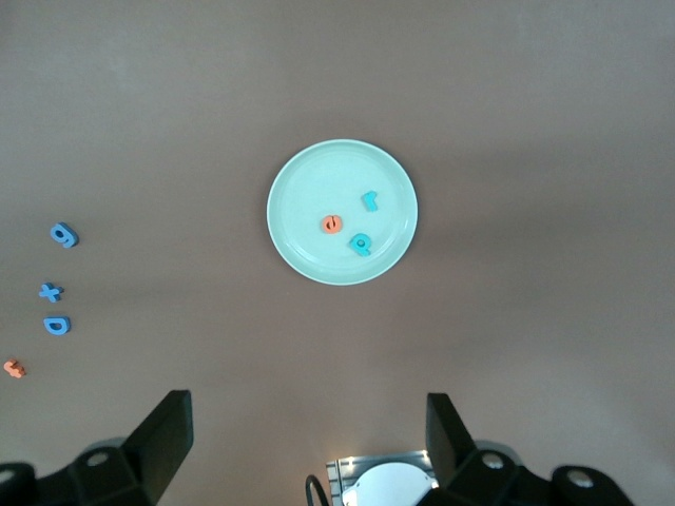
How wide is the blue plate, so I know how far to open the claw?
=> Just about 7.8 inches.
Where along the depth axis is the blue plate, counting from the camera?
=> I'd estimate 21.4 inches.
